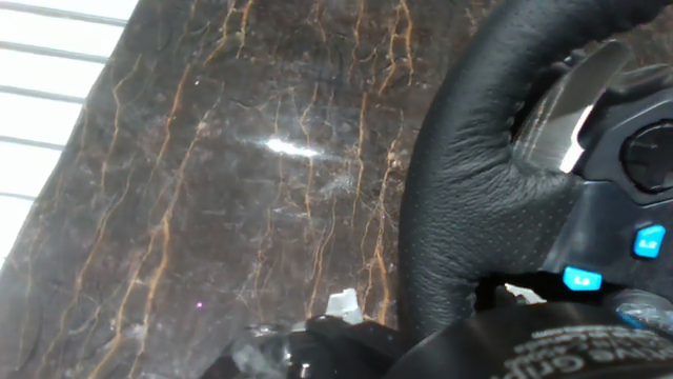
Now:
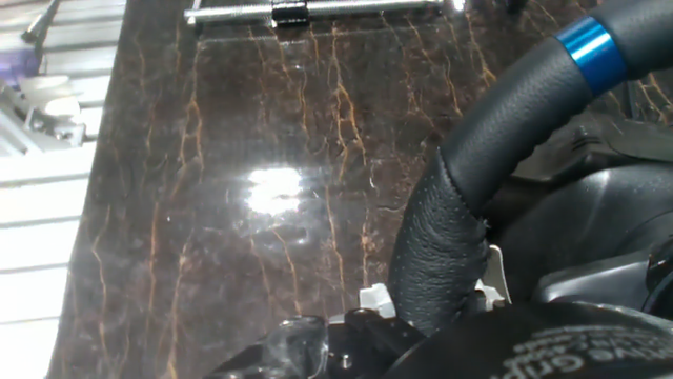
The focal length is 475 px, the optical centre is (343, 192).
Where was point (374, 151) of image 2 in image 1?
[423, 74]
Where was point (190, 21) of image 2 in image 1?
out of view
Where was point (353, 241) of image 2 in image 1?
[379, 153]
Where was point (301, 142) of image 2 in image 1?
[349, 46]
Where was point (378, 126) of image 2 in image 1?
[431, 51]
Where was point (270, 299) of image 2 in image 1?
[281, 186]
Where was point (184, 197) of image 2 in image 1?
[217, 67]
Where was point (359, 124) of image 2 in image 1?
[413, 45]
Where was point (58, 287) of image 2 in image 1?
[68, 119]
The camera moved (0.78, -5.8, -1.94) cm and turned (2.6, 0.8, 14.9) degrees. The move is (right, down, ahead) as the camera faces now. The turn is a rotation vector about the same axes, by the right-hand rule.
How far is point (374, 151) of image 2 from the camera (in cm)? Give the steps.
Match in image 1: (423, 74)
Lens distortion: small
Corrected for the turn = (423, 74) rotated by (-2.6, -0.8, -14.9) degrees = (386, 81)
Shift in y = 81 - 151 = -70 px
Pixels from centre = 81 - 192 = -111 px
Depth = (focal length × move down - pixels from centre × move ahead) / shift = (475 × (-5.8) - (-111) × (-1.94)) / (-70) = (-2755 - 215.34) / (-70) = -2970.34 / (-70) = 42.4 cm
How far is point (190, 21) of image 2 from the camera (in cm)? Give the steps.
Match in image 1: out of view, so can't triangulate
Estimated depth ≈ 52.2 cm
